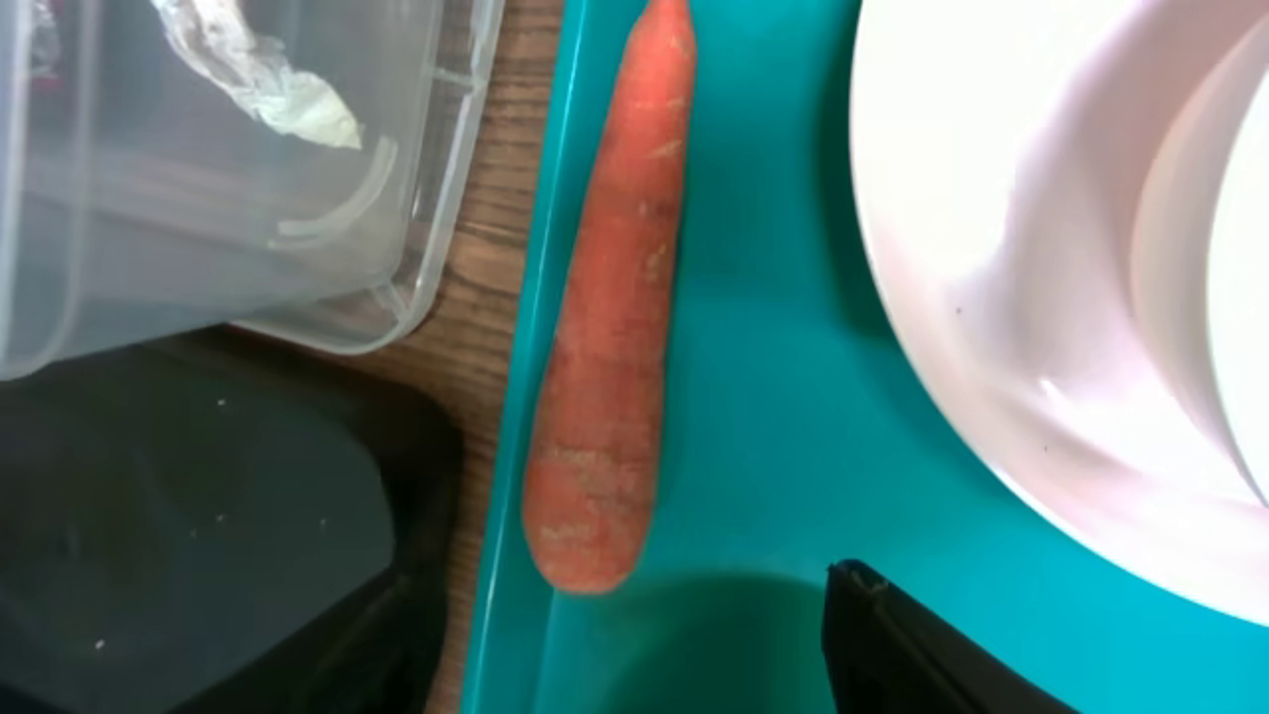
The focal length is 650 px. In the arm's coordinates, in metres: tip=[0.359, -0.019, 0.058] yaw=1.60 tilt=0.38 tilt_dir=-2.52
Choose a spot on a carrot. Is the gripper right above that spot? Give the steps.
Carrot: pixel (597, 427)
Spot straight below the gripper: (688, 466)
Gap right in the picture ≈ -0.015 m
Gap up in the picture ≈ 0.014 m
Picture right, in the arm's axes = (cos(yaw), sin(yaw)) = (cos(1.60), sin(1.60)) = (-0.029, 1.000)
Picture up, in the arm's axes = (-sin(yaw), cos(yaw)) = (-1.000, -0.029)
Move = gap right * picture right + gap up * picture up = -0.015 * (-0.029, 1.000) + 0.014 * (-1.000, -0.029) = (-0.014, -0.015) m
Goal = tip + move = (0.359, -0.019) + (-0.014, -0.015) = (0.345, -0.034) m
Distance to move = sqrt((-0.014)^2 + (-0.015)^2) = 0.021 m
Lined up (within 0.02 m)? 0.021 >= 0.02, so no
